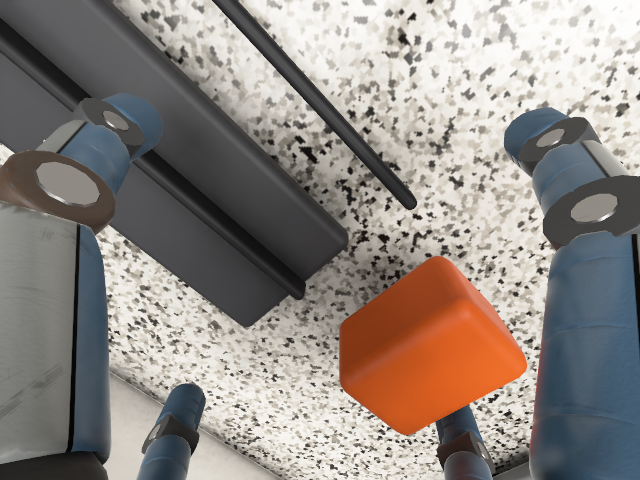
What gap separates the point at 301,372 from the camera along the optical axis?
0.946ft

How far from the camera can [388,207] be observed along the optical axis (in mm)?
220

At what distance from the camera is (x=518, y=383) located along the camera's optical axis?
0.923 feet

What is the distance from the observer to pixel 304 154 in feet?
0.683

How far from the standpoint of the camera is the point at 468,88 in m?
0.188

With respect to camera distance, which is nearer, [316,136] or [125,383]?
[316,136]

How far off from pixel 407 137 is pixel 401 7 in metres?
0.064

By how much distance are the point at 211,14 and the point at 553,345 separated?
0.205 meters

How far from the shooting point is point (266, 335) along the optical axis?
0.894 feet

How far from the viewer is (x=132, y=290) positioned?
0.852 feet

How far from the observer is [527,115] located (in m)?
0.125

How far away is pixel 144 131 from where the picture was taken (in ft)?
0.395

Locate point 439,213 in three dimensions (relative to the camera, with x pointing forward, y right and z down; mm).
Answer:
(220, 77, -17)

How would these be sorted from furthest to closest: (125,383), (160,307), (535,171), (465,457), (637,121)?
(125,383) > (160,307) > (637,121) > (465,457) > (535,171)

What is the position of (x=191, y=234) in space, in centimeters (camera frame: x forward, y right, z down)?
(20.4, -7.7, -0.3)

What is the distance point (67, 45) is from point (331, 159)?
5.59 inches

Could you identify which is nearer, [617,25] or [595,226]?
[595,226]

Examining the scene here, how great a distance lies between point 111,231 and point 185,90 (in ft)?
0.407

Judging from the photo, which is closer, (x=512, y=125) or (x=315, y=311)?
(x=512, y=125)

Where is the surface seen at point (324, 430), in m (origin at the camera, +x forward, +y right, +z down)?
(0.320, 0.004, 0.178)

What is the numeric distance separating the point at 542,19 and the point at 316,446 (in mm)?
367

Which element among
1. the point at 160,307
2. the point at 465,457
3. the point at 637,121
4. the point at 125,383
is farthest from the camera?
the point at 125,383

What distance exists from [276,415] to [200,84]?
27.7 cm
